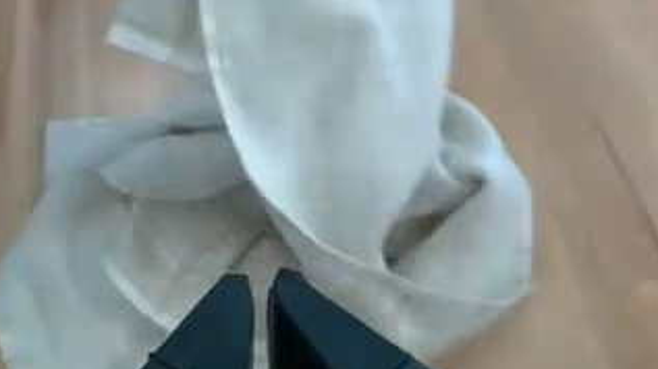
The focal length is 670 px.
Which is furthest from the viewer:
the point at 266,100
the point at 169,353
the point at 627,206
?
the point at 627,206

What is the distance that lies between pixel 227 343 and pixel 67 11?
477mm

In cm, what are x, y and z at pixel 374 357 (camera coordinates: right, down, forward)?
(0.5, 1.9, 7.6)

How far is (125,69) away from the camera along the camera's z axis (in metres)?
0.460

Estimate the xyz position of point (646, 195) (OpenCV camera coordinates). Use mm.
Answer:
(172, 7, 411)

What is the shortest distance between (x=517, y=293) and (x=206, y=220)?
17.6 cm

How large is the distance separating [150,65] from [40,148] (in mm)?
96

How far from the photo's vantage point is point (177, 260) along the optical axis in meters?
0.388

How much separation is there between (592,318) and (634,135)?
4.69 inches

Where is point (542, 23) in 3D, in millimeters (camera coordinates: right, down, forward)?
(136, -105, 473)

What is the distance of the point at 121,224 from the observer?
40.0 centimetres

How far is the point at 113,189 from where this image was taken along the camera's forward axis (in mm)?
411

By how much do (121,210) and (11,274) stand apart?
78mm

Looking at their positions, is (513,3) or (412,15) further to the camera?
(513,3)

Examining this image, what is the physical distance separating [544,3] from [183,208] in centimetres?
27.7

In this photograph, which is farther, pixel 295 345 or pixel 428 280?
pixel 428 280

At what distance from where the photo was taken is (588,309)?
378mm

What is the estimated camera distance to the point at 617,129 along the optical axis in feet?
1.420

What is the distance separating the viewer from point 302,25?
288 millimetres

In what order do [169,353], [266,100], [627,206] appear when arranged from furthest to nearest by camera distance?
[627,206] → [266,100] → [169,353]

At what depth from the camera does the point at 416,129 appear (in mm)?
312

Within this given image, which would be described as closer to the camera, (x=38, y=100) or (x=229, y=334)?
(x=229, y=334)

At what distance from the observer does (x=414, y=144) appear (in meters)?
0.311
